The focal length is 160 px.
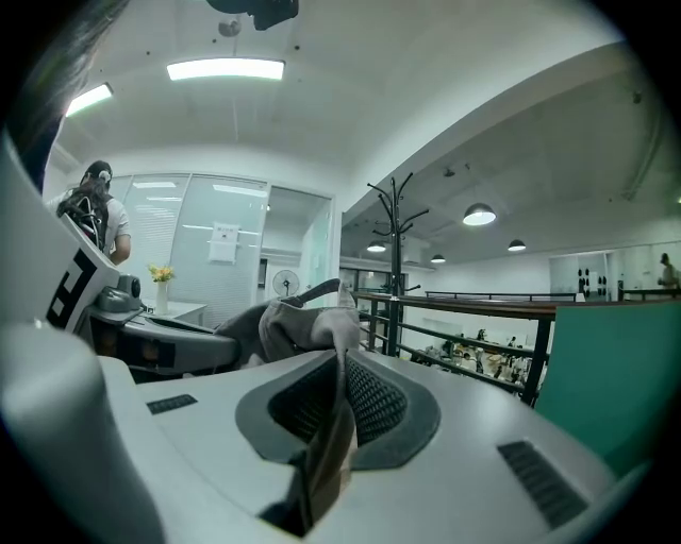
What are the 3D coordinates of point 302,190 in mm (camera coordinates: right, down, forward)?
(-544, -1115, 2076)

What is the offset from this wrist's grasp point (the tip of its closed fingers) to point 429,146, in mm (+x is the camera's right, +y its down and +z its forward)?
(700, -1039, 884)

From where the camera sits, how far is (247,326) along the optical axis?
0.458ft

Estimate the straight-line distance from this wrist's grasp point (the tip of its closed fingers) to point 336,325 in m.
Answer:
0.016

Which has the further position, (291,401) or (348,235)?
(348,235)

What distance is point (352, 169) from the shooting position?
2.242 m

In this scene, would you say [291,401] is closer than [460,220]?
Yes

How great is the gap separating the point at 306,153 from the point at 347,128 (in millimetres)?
765

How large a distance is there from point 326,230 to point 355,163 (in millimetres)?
1115

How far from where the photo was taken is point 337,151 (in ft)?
7.485

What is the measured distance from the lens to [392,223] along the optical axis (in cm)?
90.8

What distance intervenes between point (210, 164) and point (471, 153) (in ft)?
13.138

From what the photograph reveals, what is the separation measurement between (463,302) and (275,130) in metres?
3.017

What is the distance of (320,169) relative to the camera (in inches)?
86.17

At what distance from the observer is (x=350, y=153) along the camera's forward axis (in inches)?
89.65

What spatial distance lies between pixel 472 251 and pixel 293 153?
560.8cm

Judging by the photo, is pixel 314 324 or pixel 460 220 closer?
pixel 314 324

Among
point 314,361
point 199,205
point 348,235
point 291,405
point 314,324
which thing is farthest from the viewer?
point 348,235

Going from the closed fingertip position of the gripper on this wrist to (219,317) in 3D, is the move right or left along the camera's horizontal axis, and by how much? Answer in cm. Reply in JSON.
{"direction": "left", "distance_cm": 143.8}

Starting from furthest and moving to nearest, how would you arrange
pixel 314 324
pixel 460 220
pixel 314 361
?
pixel 460 220 → pixel 314 324 → pixel 314 361

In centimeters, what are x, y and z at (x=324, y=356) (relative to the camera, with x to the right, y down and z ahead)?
(-1.1, 5.6, 9.6)

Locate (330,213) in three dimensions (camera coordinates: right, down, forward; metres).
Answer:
(-0.166, -0.846, 2.281)

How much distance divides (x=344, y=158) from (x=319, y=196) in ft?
2.782

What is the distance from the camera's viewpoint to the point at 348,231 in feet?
17.895

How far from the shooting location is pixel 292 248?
423.3 cm

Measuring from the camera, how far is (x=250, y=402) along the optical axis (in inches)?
1.89

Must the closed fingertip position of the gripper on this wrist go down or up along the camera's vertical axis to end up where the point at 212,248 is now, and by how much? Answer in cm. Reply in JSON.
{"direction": "up", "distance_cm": 32.1}
